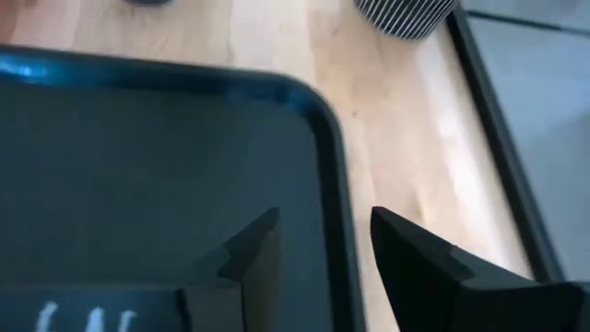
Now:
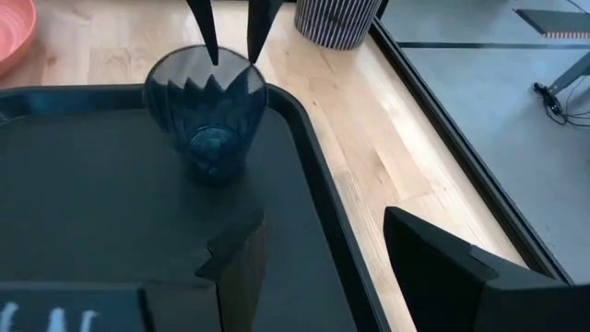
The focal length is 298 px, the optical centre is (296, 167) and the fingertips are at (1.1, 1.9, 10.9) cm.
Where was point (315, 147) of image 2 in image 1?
[340, 169]
